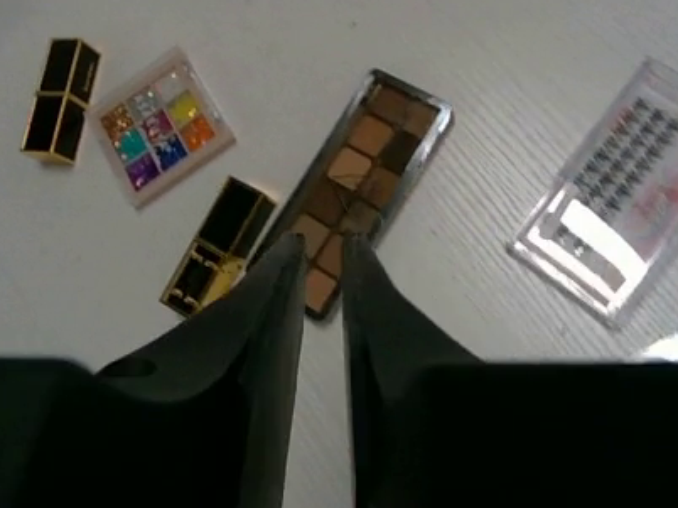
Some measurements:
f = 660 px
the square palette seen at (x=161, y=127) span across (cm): 6.9
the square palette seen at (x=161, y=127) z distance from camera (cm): 38.4
